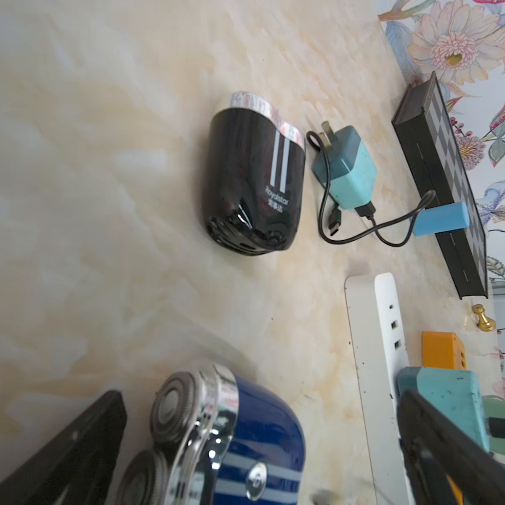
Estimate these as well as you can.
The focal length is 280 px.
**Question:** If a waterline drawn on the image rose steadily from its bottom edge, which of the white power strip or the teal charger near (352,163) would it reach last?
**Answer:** The teal charger.

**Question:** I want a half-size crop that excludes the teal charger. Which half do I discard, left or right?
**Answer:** Right.

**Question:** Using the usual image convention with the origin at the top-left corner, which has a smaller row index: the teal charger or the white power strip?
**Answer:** The teal charger.

